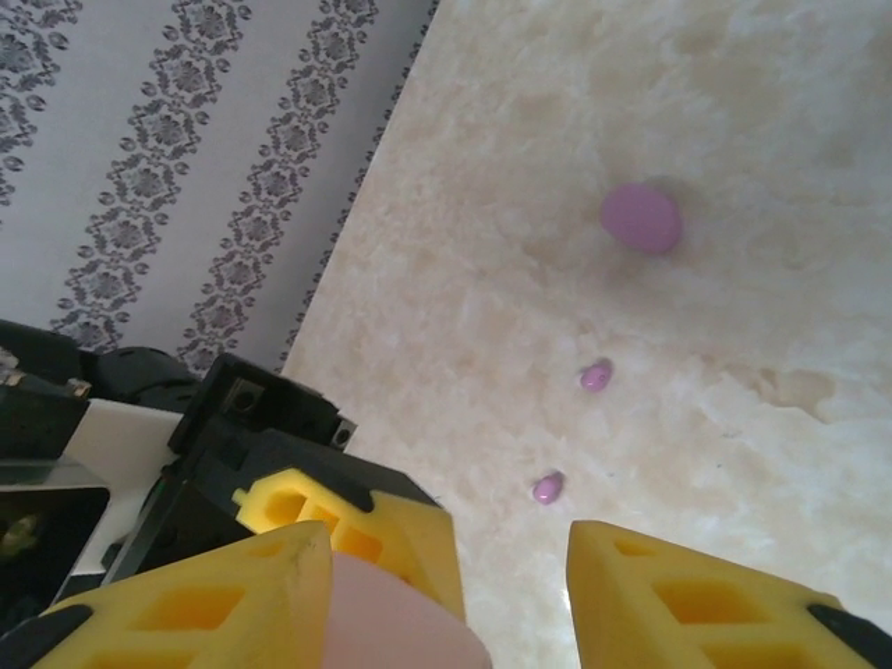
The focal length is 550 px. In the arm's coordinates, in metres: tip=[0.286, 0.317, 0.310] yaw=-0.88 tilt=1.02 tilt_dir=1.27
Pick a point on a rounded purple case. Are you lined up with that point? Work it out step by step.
Rounded purple case: pixel (643, 219)
Spot straight below the gripper: (804, 537)
Gap right in the image ≈ -0.051 m
Gap up in the image ≈ 0.211 m
Image right, in the arm's axes = (cos(yaw), sin(yaw)) = (cos(-0.88), sin(-0.88)) = (0.637, -0.771)
Image up, in the arm's axes = (-sin(yaw), cos(yaw)) = (0.771, 0.637)
Move = gap right * image right + gap up * image up = -0.051 * (0.637, -0.771) + 0.211 * (0.771, 0.637) = (0.130, 0.174) m
Target = tip + move = (0.286, 0.317) + (0.130, 0.174) = (0.416, 0.491) m
Distance to move = sqrt(0.130^2 + 0.174^2) = 0.217 m
Lined up (within 0.02 m)? 0.217 >= 0.02, so no
